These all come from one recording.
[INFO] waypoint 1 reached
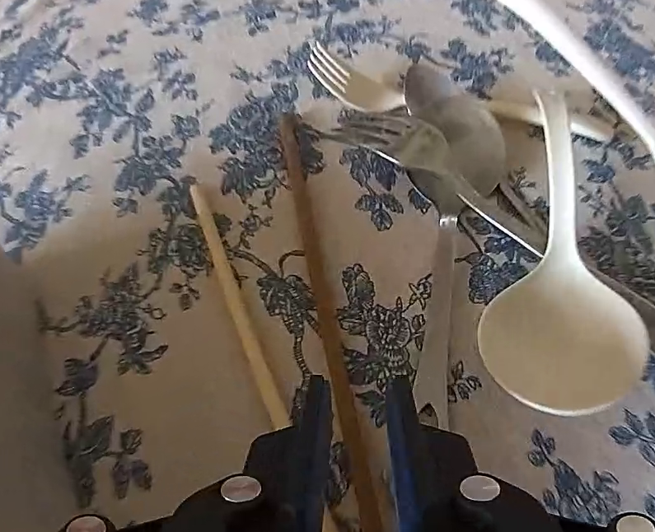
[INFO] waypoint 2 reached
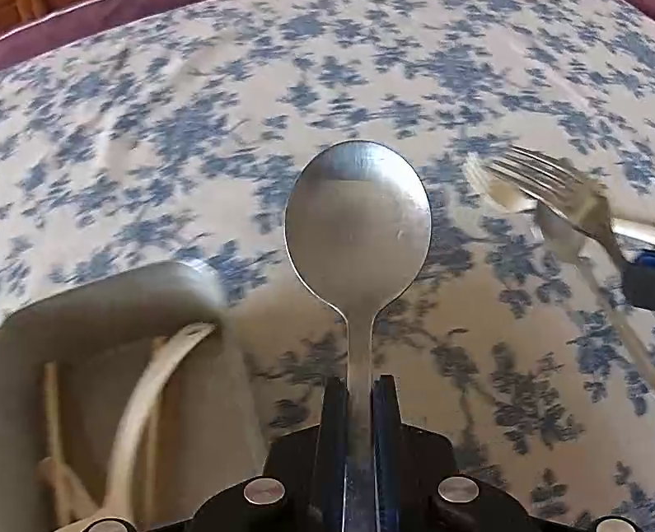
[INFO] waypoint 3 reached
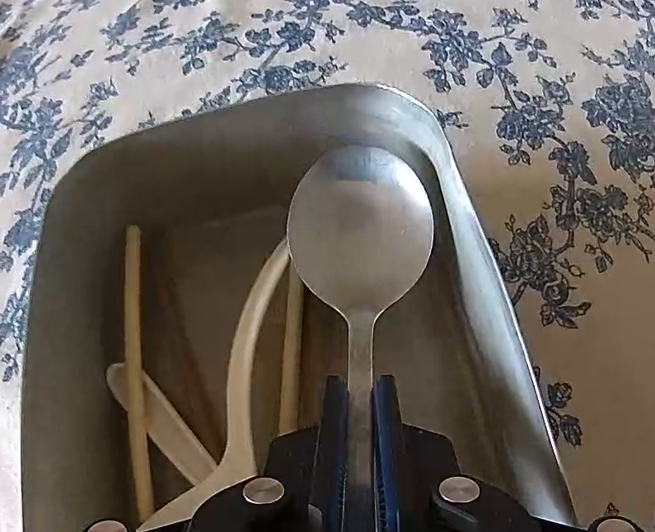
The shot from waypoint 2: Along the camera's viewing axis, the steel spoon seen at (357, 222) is 14 cm out.
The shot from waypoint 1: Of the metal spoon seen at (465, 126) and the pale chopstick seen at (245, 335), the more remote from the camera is the metal spoon.
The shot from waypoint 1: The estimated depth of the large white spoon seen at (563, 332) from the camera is 15 cm.
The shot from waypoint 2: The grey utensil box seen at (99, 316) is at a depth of 23 cm.
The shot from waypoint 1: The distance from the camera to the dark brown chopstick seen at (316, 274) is 18 cm.
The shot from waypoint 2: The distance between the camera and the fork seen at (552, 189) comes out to 19 cm.
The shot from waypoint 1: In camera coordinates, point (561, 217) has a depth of 17 cm.
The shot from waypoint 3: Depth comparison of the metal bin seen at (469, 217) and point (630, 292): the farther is point (630, 292).
